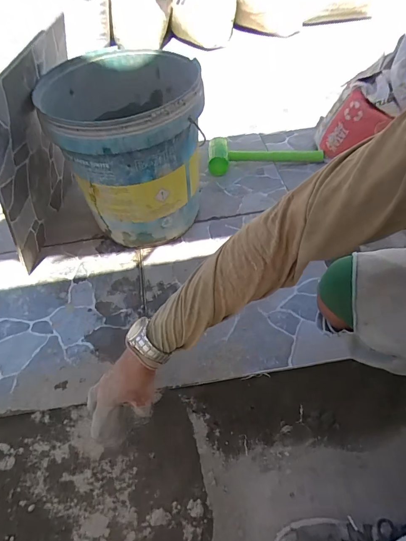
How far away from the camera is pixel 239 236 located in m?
0.386

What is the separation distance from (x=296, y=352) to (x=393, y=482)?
0.774ft

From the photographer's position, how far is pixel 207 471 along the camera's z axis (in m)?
0.509

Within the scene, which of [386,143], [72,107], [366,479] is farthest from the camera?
[72,107]

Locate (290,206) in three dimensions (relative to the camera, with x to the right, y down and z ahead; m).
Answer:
(0.093, -0.067, 0.355)

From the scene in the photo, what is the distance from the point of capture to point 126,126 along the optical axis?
0.521 meters

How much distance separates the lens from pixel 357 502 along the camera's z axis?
0.497m

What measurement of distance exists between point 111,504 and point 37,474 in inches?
5.27

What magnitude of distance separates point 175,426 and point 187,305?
26.8 centimetres

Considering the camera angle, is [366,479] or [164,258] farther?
[164,258]

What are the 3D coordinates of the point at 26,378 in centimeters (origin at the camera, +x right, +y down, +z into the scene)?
(-33.5, 20.5, 59.2)

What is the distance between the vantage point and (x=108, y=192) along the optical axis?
62.7 centimetres

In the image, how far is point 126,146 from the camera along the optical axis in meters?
0.545

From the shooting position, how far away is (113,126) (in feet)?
1.695

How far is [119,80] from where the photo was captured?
0.707m

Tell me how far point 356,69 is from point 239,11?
0.986 m

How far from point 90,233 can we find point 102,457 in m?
0.506

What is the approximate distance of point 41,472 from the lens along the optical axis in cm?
50.4

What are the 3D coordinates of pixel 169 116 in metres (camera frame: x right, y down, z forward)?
(-0.056, -0.254, 0.542)

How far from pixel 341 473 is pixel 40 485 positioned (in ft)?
1.560

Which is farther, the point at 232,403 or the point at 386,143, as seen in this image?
the point at 232,403

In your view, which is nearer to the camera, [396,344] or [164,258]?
[396,344]

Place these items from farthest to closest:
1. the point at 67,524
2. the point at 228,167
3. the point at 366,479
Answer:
1. the point at 228,167
2. the point at 366,479
3. the point at 67,524
